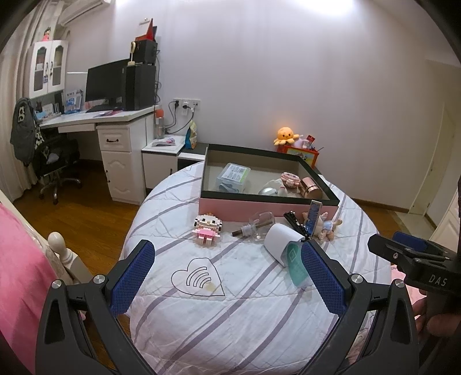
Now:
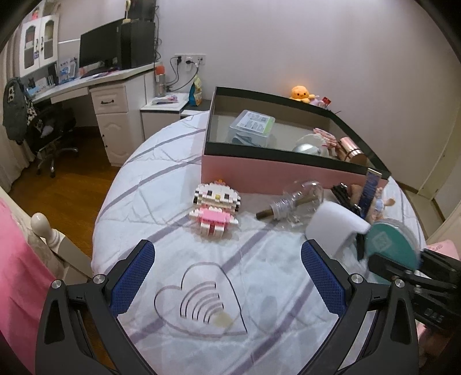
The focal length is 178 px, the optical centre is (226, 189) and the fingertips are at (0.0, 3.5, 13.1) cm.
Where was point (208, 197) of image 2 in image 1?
[202, 222]
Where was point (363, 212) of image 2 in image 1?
[309, 230]
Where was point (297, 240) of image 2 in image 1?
[257, 248]
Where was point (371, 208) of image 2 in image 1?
[317, 227]
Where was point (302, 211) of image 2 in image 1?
[262, 230]
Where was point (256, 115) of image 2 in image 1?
[236, 167]
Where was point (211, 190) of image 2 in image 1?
[205, 218]
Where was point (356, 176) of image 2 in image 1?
[306, 206]
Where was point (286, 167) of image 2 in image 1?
[253, 204]
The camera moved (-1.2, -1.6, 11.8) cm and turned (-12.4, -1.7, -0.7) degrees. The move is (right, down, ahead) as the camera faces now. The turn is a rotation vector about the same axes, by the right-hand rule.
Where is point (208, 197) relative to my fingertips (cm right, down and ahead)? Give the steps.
Same point in image 1: (202, 222)
Lens distortion: small
Without the rotation = (202, 222) rotated by (12.4, 1.7, 0.7) degrees = (208, 183)
Disparity in y = 183 - 197 = -14 px
Pixels from centre = 183 - 189 = -6 px
Depth = (focal length * move down - pixels from centre * move ahead) / disparity = (178 * (-1.6) - (-6) * 11.8) / (-14) = (-284.8 - (-70.8)) / (-14) = -214 / (-14) = 15.3 cm
Right of the camera = (x - centre x) * depth / focal length = (208 - 226) * 15.3 / 178 = -1.5 cm
Down from the camera = (y - centre y) * depth / focal length = (197 - 189) * 15.3 / 178 = 0.7 cm
From the fingertips = (right, down, depth) - fingertips = (-1.5, 0.7, 15.3) - (0.0, 3.5, 13.1) = (-1.5, -2.8, 2.2) cm
Between the fingers? no
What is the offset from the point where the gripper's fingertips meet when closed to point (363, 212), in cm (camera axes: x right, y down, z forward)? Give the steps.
Same point in image 1: (309, 230)
Lens distortion: too large to triangulate
Depth by eye ~ 16.4 cm
Right of the camera ~ 16.4 cm
Down from the camera ~ 2.7 cm
From the fingertips = (right, down, depth) - fingertips = (16.4, 2.7, 16.4) - (0.0, 3.5, 13.1) = (16.4, -0.8, 3.3) cm
Between the fingers? no
